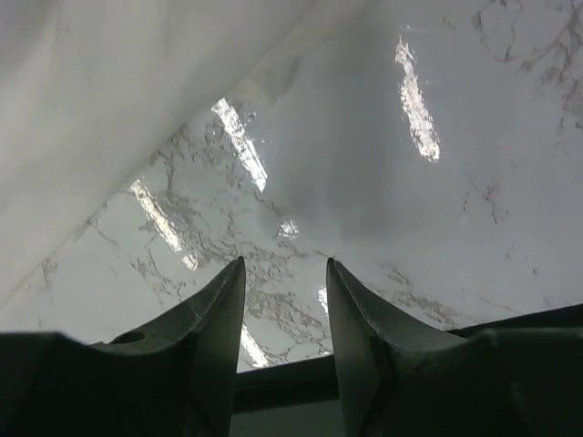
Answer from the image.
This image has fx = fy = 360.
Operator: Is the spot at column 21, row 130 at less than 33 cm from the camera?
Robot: yes
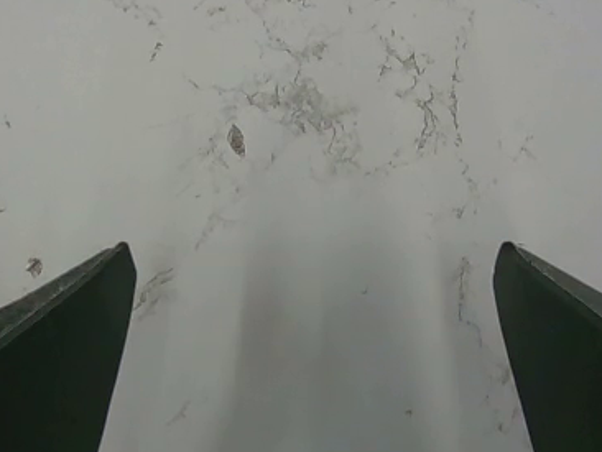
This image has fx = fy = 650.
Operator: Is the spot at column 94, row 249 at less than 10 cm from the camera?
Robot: no
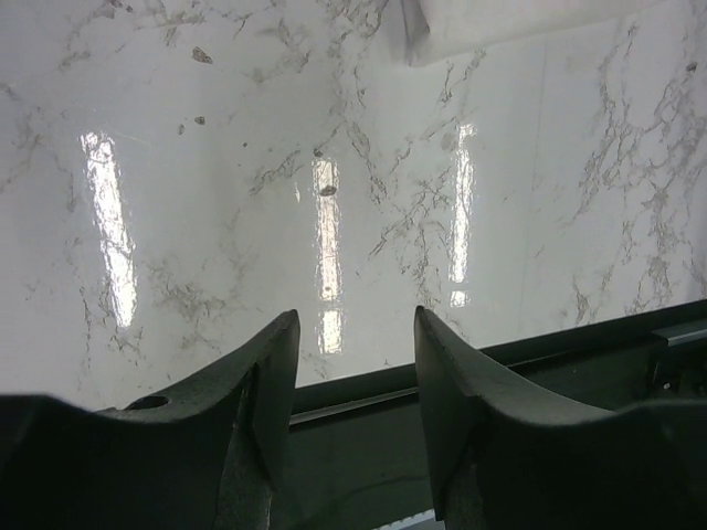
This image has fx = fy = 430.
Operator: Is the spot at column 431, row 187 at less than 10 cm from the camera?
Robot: no
